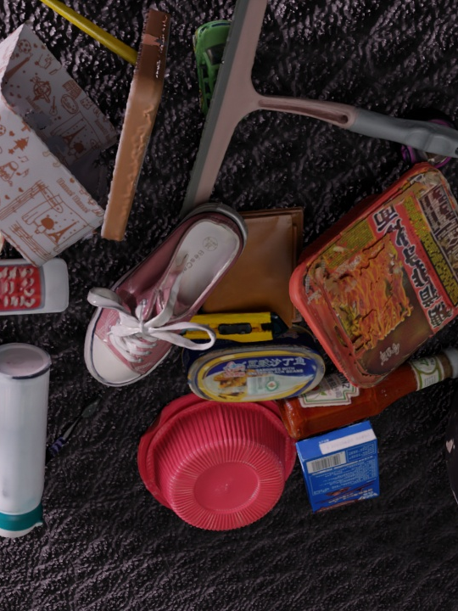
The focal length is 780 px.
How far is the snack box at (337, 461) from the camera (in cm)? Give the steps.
Edge pixels: (303, 476), (378, 456)
True span ≈ 8.9 cm
Apparent span = √((378 - 303)² + (476 - 456)²) = 78 px
Depth = focal length × true span / apparent span = 780 × 8.9 / 78 = 89.0 cm
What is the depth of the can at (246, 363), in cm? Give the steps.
Edge pixels: (187, 383), (322, 356)
True span ≈ 14.8 cm
Apparent span = √((322 - 187)² + (383 - 356)²) = 138 px
Depth = focal length × true span / apparent span = 780 × 14.8 / 138 = 83.7 cm
